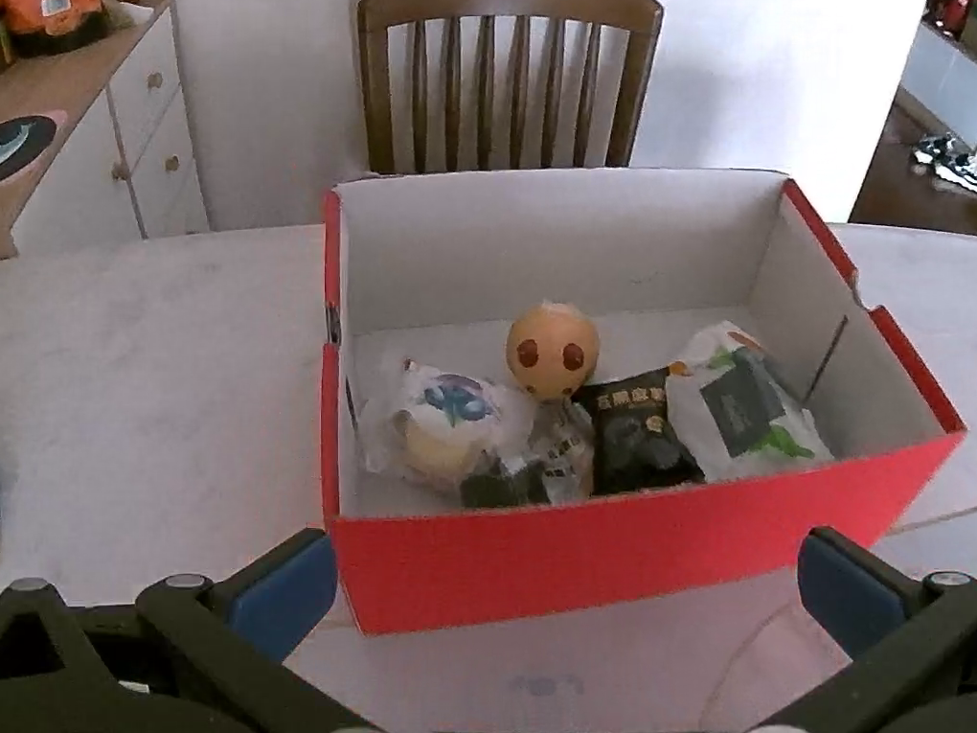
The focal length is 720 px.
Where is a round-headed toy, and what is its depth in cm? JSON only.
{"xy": [552, 345], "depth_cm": 34.2}
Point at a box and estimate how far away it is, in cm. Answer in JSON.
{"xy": [434, 263], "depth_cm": 41.3}
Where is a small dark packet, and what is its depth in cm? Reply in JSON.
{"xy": [642, 453], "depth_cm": 34.3}
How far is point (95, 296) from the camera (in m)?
0.43
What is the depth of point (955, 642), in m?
0.07
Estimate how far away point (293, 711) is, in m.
0.06
